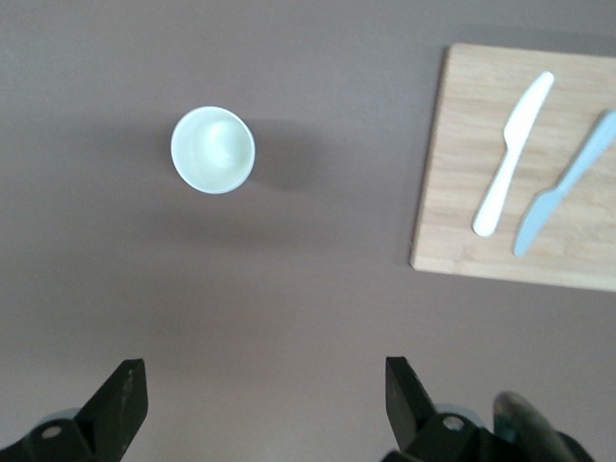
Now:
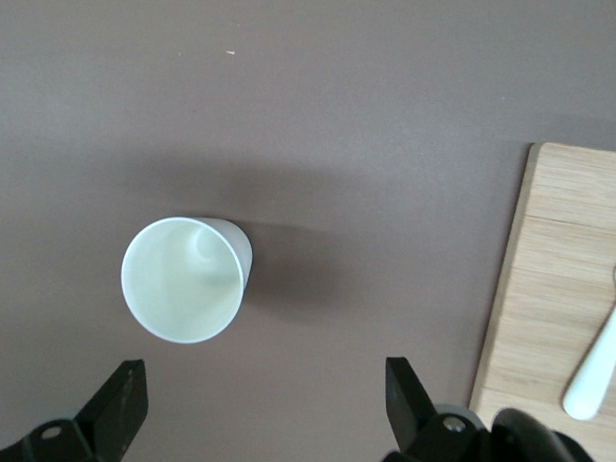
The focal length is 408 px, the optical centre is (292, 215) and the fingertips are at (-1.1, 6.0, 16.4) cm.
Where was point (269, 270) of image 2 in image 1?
[267, 154]
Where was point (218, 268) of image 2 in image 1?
[232, 152]
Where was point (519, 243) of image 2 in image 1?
[441, 117]
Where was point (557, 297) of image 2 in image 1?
[467, 154]
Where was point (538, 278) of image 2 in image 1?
[454, 142]
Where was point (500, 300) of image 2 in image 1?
[430, 160]
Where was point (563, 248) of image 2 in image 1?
[470, 119]
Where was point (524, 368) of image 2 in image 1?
[447, 206]
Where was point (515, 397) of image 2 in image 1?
[443, 227]
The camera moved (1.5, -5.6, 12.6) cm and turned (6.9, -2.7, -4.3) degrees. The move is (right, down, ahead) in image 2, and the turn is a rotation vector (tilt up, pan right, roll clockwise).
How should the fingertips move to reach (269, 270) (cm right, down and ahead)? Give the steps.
In image 1: (267, 154)
Lens distortion: small
Without the rotation = (267, 154) rotated by (-6.9, 2.7, 4.3) degrees = (289, 203)
Parallax in y = 203 − 270 = -67 px
Pixels from centre = 203 − 215 = -12 px
Depth = (focal length × move down − pixels from centre × move ahead) / parallax = (408 × (-5.6) − (-12) × 12.6) / (-67) = (-2284.8 − (-151.2)) / (-67) = -2133.6 / (-67) = 31.8 cm
Right of the camera = (x − centre x) × depth / focal length = (269 − 292) × 31.8 / 408 = -1.8 cm
Down from the camera = (y − centre y) × depth / focal length = (270 − 215) × 31.8 / 408 = 4.3 cm
Offset = (right, down, depth) − fingertips = (-1.8, 4.3, 31.8) − (-1.1, 6.0, 16.4) = (-0.7, -1.7, 15.4) cm
Is that point where the fingertips would close? no
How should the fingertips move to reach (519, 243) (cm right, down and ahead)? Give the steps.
In image 1: (441, 117)
Lens distortion: small
Without the rotation = (441, 117) rotated by (-6.9, 2.7, 4.3) degrees = (465, 178)
Parallax in y = 178 − 243 = -65 px
Pixels from centre = 178 − 215 = -37 px
Depth = (focal length × move down − pixels from centre × move ahead) / parallax = (408 × (-5.6) − (-37) × 12.6) / (-65) = (-2284.8 − (-466.2)) / (-65) = -1818.6 / (-65) = 28.0 cm
Right of the camera ≈ 15.8 cm
Down from the camera ≈ 1.9 cm
Offset = (right, down, depth) − fingertips = (15.8, 1.9, 28.0) − (-1.1, 6.0, 16.4) = (16.9, -4.1, 11.6) cm
Is that point where the fingertips would close? no
